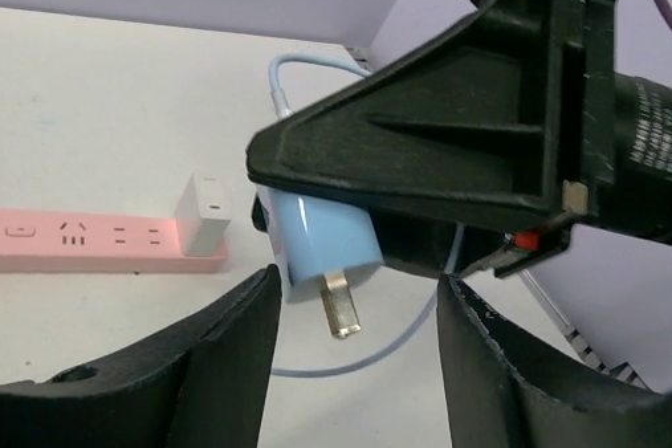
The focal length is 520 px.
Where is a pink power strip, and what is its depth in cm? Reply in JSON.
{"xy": [1, 240], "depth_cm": 38.9}
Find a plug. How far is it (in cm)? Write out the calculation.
Pixel: (325, 247)
Edges: (312, 198), (349, 335)
Span in the image = sqrt((349 - 312)**2 + (335 - 198)**2) = 142 px
True span ~ 4.0 cm
Depth = focal length * true span / span in the image = 520 * 4.0 / 142 = 14.6 cm
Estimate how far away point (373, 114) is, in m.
0.144
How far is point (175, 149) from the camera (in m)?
0.574
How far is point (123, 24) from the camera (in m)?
0.659
